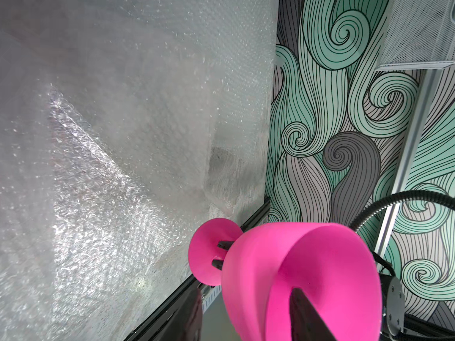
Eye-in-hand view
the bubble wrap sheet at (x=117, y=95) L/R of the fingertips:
left
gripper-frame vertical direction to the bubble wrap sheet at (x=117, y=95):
up
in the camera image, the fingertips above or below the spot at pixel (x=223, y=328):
above
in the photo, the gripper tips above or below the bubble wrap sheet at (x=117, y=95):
below
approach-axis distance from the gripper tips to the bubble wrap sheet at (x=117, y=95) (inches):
6.9
